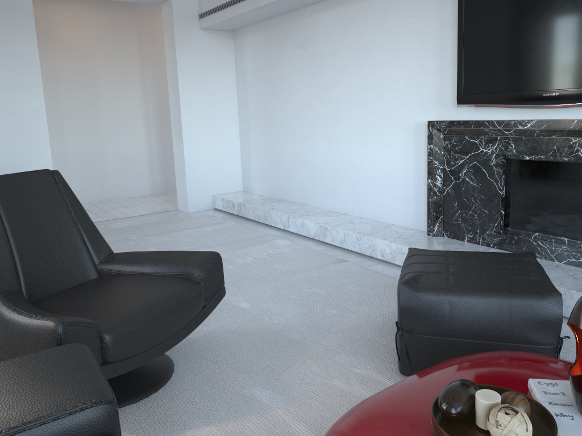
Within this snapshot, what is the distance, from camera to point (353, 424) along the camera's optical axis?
120cm

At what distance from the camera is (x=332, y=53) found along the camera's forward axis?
409 centimetres

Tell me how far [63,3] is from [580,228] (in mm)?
5832

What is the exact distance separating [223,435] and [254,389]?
0.28m

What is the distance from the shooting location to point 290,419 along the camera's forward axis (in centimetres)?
167

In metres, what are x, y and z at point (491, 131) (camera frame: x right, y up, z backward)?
(1.16, 0.38, -2.92)

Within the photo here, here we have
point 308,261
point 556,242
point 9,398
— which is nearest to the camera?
point 9,398

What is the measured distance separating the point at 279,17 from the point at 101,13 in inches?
107

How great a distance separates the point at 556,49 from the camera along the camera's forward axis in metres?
2.49

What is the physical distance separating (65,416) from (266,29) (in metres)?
4.32

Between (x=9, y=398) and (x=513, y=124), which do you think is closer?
(x=9, y=398)

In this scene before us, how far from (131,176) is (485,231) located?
4.81 meters

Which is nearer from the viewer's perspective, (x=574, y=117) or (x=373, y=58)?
(x=574, y=117)

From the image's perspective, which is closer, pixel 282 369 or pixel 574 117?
pixel 282 369

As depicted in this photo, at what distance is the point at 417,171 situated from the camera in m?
3.50

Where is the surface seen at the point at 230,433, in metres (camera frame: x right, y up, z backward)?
(-0.19, -0.75, -1.60)

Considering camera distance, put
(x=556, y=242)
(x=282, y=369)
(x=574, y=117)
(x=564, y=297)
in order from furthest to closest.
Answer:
(x=556, y=242), (x=574, y=117), (x=564, y=297), (x=282, y=369)

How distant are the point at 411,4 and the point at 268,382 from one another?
261 cm

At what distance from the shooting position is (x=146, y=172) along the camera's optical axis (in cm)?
668

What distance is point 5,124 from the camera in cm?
433

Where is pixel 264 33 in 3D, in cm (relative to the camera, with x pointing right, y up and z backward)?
(-26, 160, -489)

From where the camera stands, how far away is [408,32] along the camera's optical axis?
340cm

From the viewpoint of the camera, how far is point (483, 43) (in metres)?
2.82
